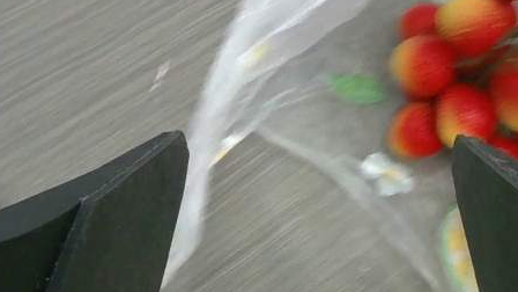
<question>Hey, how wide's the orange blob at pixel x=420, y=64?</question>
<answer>approximately 38 mm</answer>
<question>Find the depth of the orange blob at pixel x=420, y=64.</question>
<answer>approximately 306 mm</answer>
